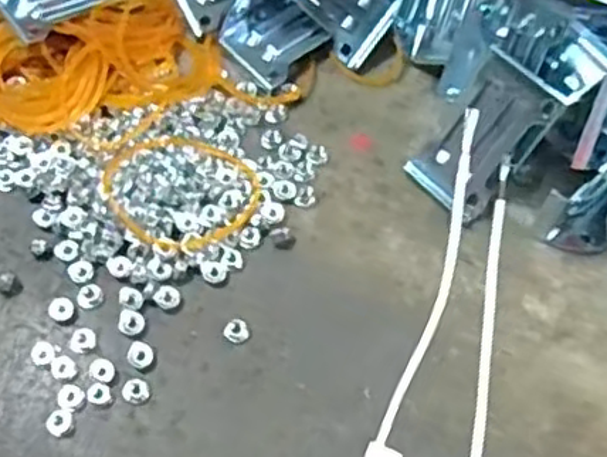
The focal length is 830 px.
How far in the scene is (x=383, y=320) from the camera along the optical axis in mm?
310

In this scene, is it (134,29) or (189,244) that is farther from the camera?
(134,29)

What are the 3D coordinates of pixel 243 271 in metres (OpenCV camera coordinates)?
(-0.024, 0.017, 0.317)

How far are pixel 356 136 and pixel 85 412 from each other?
0.516 ft

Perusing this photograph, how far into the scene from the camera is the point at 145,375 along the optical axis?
0.294 metres

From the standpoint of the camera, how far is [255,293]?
0.314 metres

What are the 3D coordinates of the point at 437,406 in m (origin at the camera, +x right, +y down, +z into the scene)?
(0.046, 0.063, 0.298)

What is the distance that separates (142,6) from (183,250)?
11.9 centimetres

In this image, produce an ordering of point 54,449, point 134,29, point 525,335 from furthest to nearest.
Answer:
point 134,29 → point 525,335 → point 54,449

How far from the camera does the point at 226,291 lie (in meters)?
0.314

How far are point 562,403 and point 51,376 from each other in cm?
18.1

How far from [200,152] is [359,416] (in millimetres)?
122

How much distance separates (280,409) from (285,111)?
0.127m

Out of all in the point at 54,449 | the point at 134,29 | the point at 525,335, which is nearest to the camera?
the point at 54,449

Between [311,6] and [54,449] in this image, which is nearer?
[54,449]

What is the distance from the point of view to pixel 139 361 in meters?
0.295

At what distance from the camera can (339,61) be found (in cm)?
36.7

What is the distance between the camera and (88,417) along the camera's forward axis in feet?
0.938

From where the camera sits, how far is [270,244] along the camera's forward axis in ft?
1.059

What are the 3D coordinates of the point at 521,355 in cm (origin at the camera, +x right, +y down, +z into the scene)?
(7.7, 4.6, 30.6)

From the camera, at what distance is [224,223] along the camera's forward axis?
323 mm

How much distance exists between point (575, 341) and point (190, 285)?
14.2 cm

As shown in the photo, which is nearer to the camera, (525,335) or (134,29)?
(525,335)
